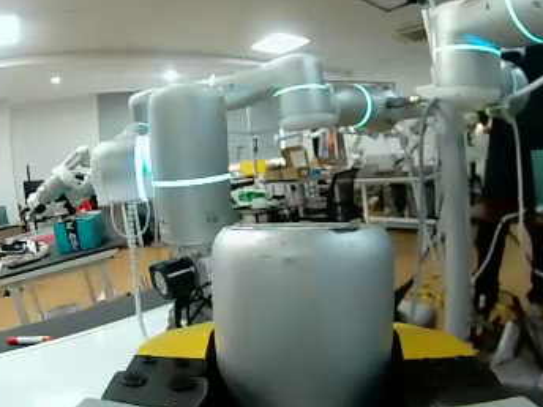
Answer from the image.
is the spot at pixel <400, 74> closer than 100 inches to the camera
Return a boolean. false
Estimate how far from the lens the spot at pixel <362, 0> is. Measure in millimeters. Depth: 2948 millimeters.
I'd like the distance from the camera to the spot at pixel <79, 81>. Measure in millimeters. Close to 3952 millimeters.
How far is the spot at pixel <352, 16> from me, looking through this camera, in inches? It's roughly 133.0 inches from the lens.
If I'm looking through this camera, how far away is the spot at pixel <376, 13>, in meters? About 3.284 meters from the camera.
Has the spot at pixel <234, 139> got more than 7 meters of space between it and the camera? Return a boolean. false
